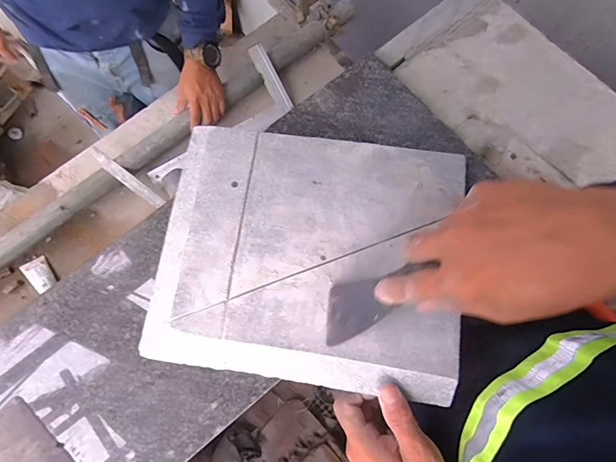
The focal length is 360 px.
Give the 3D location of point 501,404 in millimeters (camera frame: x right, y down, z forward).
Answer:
(156, 140, 292)

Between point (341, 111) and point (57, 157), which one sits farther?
point (57, 157)

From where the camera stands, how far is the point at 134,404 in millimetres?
321

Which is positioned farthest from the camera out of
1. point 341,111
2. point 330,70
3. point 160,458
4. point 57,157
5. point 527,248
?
point 57,157

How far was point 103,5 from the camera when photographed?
673 mm

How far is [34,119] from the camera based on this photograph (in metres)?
1.764

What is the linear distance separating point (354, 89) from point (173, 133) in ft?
1.723

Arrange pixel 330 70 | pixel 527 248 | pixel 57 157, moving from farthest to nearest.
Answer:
pixel 57 157 > pixel 330 70 > pixel 527 248

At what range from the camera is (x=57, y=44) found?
2.485 feet

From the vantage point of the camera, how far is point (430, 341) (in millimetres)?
313

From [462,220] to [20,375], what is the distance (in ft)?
1.298

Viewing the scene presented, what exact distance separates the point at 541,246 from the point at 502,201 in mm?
39

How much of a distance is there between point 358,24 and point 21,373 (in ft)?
4.229

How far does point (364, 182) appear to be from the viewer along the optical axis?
347 millimetres

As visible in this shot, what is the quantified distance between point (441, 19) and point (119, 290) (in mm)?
483

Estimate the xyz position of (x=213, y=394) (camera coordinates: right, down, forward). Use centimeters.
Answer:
(-8.4, 14.5, 32.1)

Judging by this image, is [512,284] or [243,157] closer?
[512,284]

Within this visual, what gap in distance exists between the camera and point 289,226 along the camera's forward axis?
33.8 centimetres

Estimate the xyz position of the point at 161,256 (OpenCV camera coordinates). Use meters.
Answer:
(-0.141, 0.024, 0.349)

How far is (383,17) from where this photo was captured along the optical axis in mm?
1126

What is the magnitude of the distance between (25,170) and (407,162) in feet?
6.635

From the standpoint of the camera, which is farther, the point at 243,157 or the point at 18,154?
the point at 18,154

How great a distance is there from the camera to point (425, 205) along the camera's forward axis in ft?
1.122
